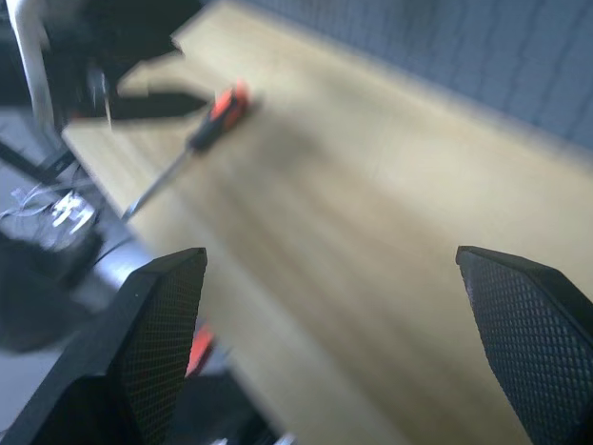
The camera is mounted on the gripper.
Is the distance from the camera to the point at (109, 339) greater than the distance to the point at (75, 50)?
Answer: No
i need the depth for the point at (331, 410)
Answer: 24.1 cm
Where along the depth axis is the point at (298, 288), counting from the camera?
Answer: 28.2 cm
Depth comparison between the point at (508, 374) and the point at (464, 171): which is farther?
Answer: The point at (464, 171)
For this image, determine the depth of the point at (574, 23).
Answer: 20.9 cm
